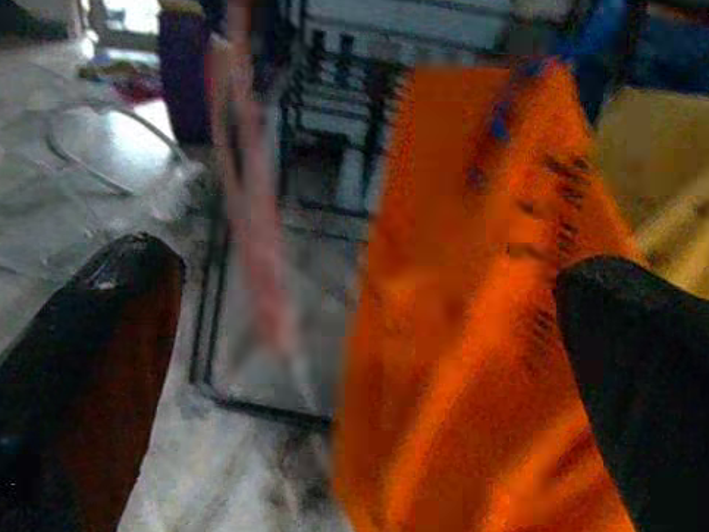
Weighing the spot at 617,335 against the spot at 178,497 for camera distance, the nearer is the spot at 617,335.
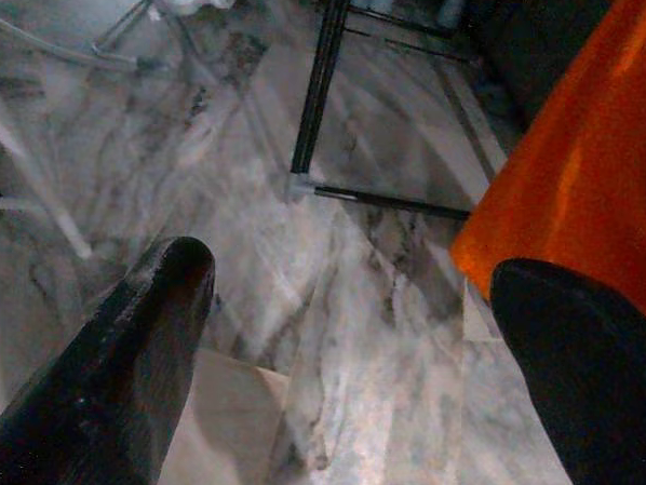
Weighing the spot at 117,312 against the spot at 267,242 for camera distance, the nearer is the spot at 117,312.
